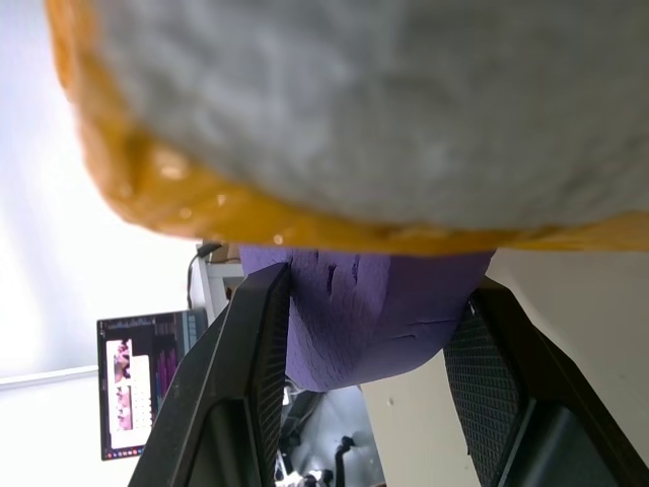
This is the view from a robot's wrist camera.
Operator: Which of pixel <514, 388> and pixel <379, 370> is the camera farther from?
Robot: Pixel <379, 370>
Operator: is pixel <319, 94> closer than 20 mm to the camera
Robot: No
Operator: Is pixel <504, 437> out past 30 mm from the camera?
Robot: Yes
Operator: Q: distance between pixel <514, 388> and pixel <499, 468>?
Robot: Approximately 16 mm
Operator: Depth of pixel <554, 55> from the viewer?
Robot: Approximately 48 mm
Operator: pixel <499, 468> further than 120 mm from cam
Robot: No
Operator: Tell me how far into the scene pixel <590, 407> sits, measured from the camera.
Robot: Approximately 60 mm
